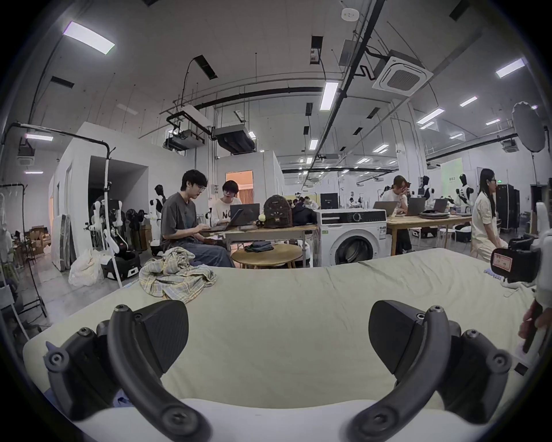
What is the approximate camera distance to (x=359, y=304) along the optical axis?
1.194 feet

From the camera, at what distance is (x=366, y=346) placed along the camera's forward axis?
9.08 inches

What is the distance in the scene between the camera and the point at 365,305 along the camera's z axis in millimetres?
350

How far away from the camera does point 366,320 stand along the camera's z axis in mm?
298
